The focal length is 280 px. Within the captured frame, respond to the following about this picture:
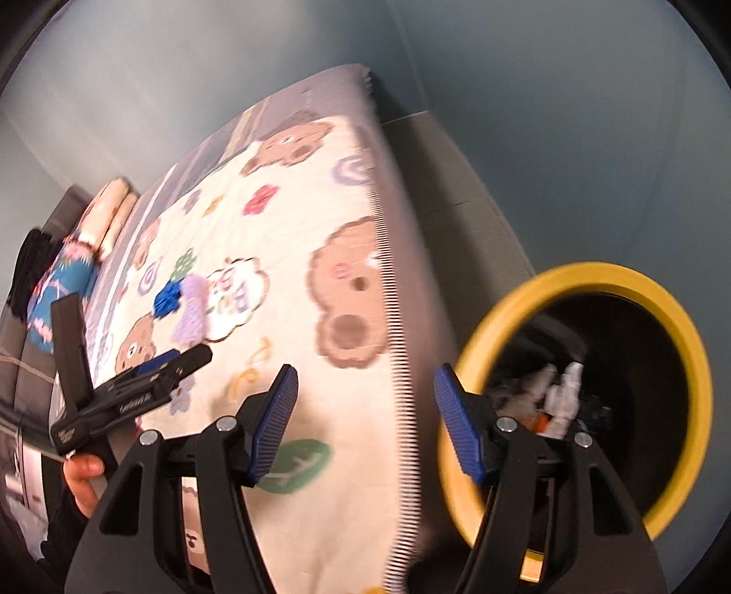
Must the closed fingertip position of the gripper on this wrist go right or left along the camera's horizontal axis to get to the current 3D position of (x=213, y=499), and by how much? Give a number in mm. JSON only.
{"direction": "left", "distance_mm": 39}

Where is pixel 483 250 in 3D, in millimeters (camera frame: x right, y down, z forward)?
(381, -149, 860)

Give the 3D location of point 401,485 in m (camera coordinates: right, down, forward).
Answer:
(0.027, 0.152, 0.186)

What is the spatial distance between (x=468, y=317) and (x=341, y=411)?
62.9 cm

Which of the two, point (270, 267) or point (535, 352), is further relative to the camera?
point (270, 267)

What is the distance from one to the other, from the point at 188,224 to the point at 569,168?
2.770 ft

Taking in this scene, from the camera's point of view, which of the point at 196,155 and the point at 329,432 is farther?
the point at 196,155

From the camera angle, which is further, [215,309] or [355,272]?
[215,309]

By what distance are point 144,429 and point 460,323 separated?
0.820m

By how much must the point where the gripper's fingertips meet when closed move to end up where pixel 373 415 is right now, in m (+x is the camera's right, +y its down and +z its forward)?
(0.004, 0.068, 0.101)

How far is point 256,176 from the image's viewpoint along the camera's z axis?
526 mm

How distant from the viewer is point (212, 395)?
1.041 ft

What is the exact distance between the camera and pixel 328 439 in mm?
230

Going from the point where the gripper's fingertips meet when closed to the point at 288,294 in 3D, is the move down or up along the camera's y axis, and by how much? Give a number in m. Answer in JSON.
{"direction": "up", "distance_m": 0.038}

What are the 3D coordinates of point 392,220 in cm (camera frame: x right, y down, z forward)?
(3.7, -11.3, 40.8)

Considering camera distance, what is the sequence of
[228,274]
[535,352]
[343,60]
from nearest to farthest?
[535,352], [228,274], [343,60]

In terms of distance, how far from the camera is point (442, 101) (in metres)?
1.039

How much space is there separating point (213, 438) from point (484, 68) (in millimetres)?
838

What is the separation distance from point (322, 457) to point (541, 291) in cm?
23.9

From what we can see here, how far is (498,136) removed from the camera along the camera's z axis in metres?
0.647

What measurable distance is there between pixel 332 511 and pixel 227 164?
2.556 ft

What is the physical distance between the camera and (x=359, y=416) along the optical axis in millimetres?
233

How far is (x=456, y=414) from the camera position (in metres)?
0.092

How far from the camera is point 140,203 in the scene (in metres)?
1.359

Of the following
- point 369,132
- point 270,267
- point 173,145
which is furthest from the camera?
point 173,145

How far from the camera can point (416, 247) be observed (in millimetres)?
423

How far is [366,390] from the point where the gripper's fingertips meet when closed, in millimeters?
125
